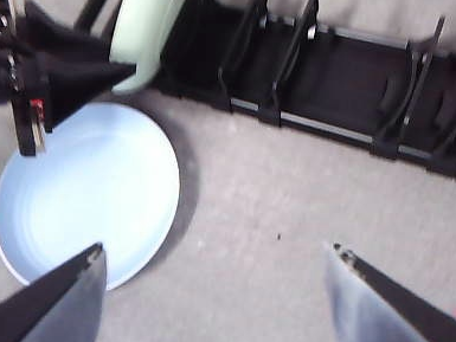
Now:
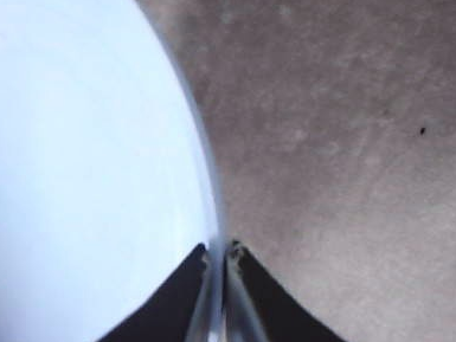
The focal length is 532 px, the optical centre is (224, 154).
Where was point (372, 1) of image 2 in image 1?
[245, 158]
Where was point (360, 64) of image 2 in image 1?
[239, 196]
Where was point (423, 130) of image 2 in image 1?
[279, 237]
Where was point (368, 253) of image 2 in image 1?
[248, 328]
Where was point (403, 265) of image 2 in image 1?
[271, 334]
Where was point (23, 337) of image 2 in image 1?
out of view
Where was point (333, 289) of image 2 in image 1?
out of view
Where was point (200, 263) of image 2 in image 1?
on the gripper
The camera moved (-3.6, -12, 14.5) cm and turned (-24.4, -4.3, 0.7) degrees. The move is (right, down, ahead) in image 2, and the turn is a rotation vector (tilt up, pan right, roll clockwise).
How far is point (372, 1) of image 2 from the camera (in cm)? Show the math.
In image 1: (245, 158)
Lens distortion: small
Without the rotation = (245, 158) rotated by (24.4, 4.3, -0.7) degrees = (288, -84)
Disparity in y = -84 - 1 = -85 px
Pixels from centre = -84 - 154 = -238 px
Depth = (focal length · move down - pixels from centre · move ahead) / disparity = (532 · (-12) - (-238) · 14.5) / (-85) = (-6384 - (-3451)) / (-85) = -2933 / (-85) = 34.5 cm
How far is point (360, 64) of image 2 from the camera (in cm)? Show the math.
In image 1: (239, 196)
Lens distortion: small
Without the rotation = (239, 196) rotated by (24.4, 4.3, -0.7) degrees = (281, -39)
Disparity in y = -39 - 64 = -103 px
Pixels from centre = -39 - 154 = -193 px
Depth = (focal length · move down - pixels from centre · move ahead) / disparity = (532 · (-12) - (-193) · 14.5) / (-103) = (-6384 - (-2798.5)) / (-103) = -3585.5 / (-103) = 34.8 cm
